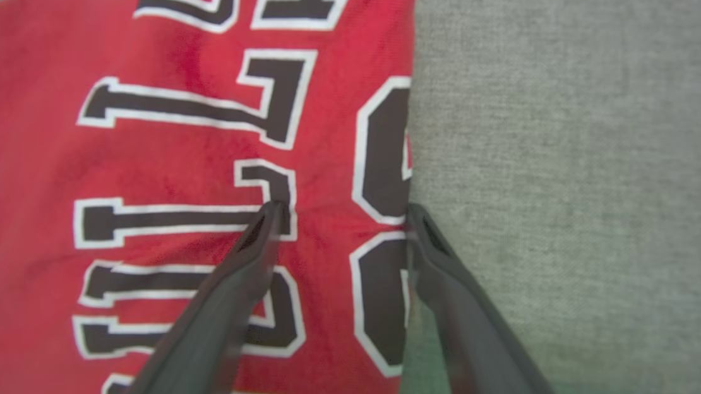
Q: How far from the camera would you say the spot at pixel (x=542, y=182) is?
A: Somewhere near 9.0 centimetres.
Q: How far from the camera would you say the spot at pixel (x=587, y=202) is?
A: Somewhere near 8.8 centimetres.
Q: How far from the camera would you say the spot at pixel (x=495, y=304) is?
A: Somewhere near 9.0 centimetres.
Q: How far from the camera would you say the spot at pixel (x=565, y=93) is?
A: Somewhere near 9.0 centimetres.
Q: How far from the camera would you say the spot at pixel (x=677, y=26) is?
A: Somewhere near 8.7 centimetres.
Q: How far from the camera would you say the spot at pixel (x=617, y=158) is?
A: Somewhere near 8.7 centimetres.
